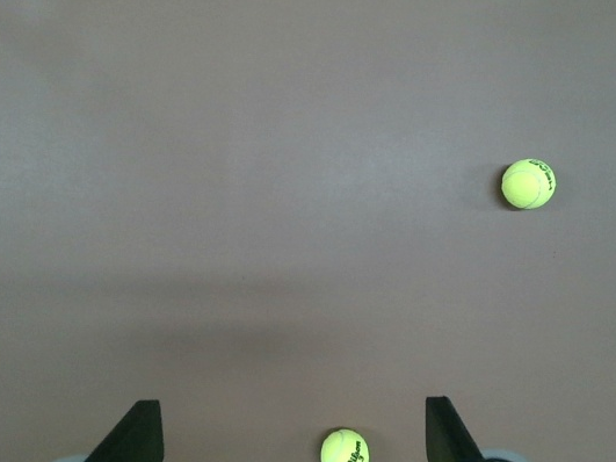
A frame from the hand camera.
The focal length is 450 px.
**Question:** How far is the spot at (485, 173) located from the spot at (356, 243) in m? Tell me briefly.
**Answer:** Estimated: 0.206 m.

**Question:** I want to know how far the spot at (362, 348) is from the spot at (266, 48). Answer in m. Tell me briefly.
**Answer:** Roughly 0.445 m in a straight line.

**Question:** What's the distance to the spot at (266, 48) from the camera position in m? Tell me briefly.
**Answer:** 0.628 m or so.

**Question:** What's the distance from my viewpoint to the spot at (356, 243) in m? Tell me briefly.
**Answer:** It's 0.636 m away.

**Question:** Determine the distance from the spot at (162, 308) to the spot at (50, 395). Answer in m. Tell me briefly.
**Answer:** Around 0.215 m, point to point.

**Question:** Depth of the spot at (485, 173) from the viewer in m? Tell me briefly.
**Answer:** The spot at (485, 173) sits about 0.624 m away.

**Question:** From the viewpoint of this shot, is the spot at (362, 348) under 0.4 m away? Reply YES or NO.
**Answer:** NO.

